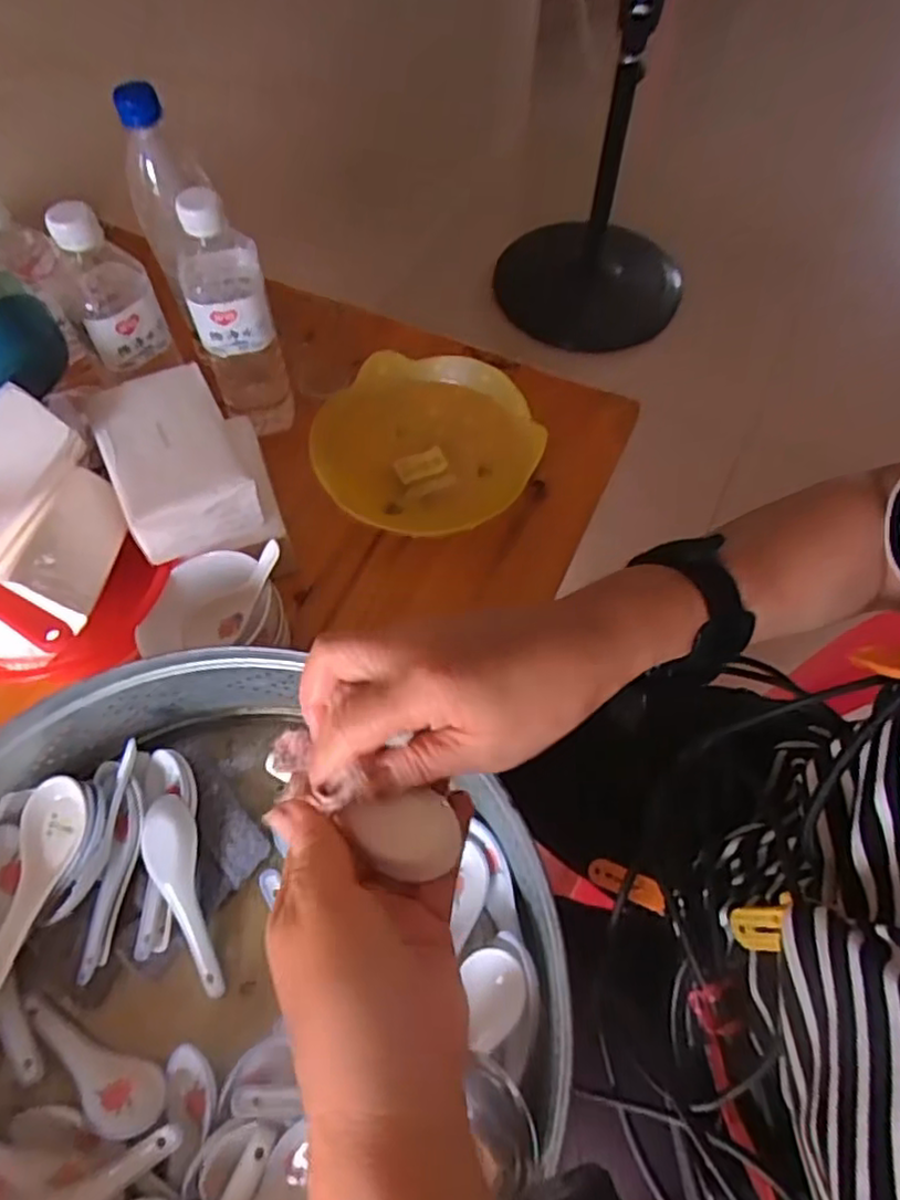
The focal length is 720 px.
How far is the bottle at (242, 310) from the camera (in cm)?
58.3
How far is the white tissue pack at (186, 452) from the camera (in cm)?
54.9
